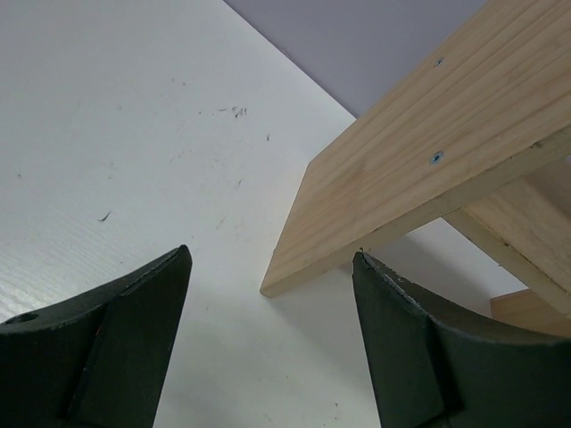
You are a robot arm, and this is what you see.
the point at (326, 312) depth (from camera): 38.0 centimetres
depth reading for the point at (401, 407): 9.0 centimetres
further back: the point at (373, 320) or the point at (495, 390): The point at (373, 320)
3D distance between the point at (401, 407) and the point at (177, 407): 23.2 centimetres
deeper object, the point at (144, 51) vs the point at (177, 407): The point at (144, 51)
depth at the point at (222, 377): 29.4 centimetres
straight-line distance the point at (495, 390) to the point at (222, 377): 27.6 centimetres
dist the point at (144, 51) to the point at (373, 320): 40.4 centimetres
